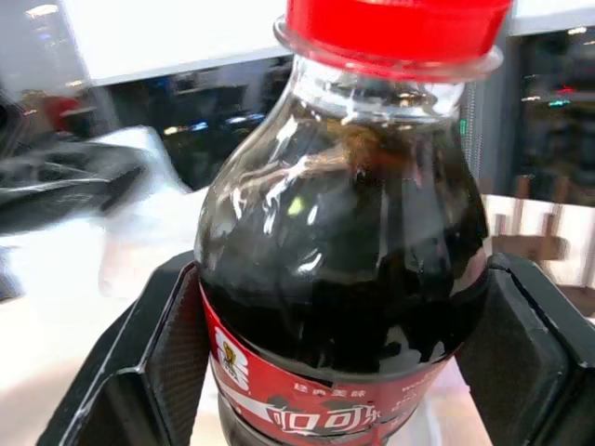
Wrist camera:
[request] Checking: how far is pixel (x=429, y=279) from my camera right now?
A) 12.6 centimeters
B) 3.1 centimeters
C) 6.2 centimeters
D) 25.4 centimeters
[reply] C) 6.2 centimeters
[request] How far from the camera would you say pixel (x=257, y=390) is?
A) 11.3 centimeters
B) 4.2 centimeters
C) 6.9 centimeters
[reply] C) 6.9 centimeters
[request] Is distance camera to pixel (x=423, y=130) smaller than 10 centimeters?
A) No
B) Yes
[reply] B) Yes
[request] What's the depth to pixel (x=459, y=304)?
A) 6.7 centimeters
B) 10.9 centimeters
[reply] A) 6.7 centimeters
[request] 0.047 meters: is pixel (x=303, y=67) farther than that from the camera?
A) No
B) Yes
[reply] B) Yes
